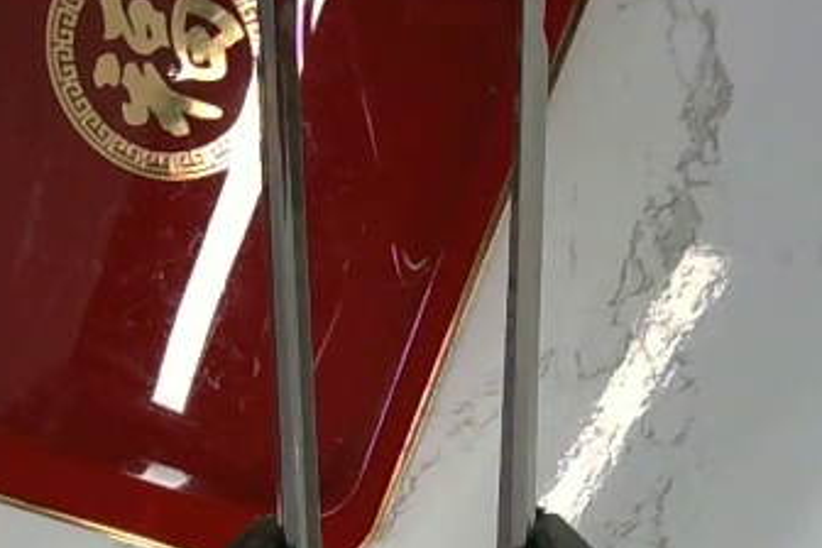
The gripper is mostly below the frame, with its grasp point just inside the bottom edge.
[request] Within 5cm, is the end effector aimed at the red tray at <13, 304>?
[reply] nope
